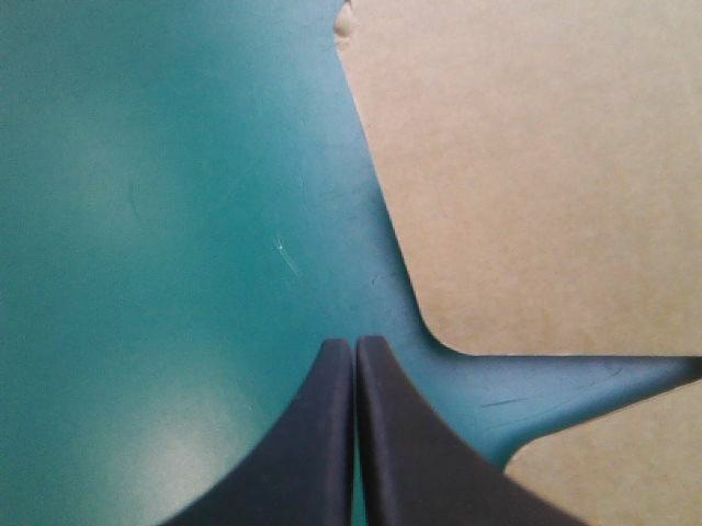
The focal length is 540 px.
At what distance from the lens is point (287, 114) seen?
0.242m

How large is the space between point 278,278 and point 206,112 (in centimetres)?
8.5

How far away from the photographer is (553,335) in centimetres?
20.7

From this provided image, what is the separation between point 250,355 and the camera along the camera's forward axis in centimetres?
21.8

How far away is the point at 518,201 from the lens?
220mm

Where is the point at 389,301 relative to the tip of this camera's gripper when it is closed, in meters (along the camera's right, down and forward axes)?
(0.016, -0.005, 0.098)

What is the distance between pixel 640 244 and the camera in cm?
21.1

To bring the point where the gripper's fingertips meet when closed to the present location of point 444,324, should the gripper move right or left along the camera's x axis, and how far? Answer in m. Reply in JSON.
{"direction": "right", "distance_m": 0.036}

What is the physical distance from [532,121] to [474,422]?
124mm

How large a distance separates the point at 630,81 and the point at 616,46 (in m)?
0.017

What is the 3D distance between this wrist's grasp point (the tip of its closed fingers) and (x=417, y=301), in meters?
0.098

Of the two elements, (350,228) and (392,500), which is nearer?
(392,500)

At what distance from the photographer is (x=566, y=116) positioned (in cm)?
22.6

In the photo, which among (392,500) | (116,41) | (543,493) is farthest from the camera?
(116,41)

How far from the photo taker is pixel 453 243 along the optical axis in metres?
0.219

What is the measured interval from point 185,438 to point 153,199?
10.1 cm

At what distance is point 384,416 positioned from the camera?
0.084 meters

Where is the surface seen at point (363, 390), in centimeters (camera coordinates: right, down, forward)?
(0.3, 2.7, 9.4)

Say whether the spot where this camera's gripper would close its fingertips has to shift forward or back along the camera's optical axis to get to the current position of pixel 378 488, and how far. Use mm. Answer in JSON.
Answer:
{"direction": "back", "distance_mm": 53}

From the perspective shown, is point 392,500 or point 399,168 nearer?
point 392,500

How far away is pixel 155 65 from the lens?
0.256 metres

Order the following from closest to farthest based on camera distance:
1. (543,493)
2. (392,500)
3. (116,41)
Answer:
1. (392,500)
2. (543,493)
3. (116,41)

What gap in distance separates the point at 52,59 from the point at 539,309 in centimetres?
24.8

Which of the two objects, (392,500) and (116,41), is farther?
(116,41)

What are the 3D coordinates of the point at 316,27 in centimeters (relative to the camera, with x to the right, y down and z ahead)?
(-1.4, -9.6, 25.1)

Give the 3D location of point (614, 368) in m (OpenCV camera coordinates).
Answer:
(0.100, 0.050, 0.205)
